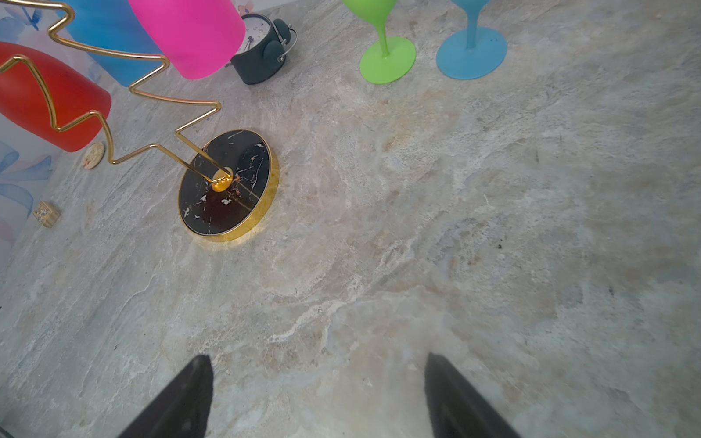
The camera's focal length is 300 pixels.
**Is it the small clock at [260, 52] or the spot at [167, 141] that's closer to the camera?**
The small clock at [260, 52]

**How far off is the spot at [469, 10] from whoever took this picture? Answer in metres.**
0.300 metres

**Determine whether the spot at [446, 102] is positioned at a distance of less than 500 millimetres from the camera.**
Yes

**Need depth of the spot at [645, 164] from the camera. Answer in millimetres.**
279 millimetres

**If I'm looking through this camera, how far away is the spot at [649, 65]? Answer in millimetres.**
305 millimetres

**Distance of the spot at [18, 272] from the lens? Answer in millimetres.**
486 millimetres

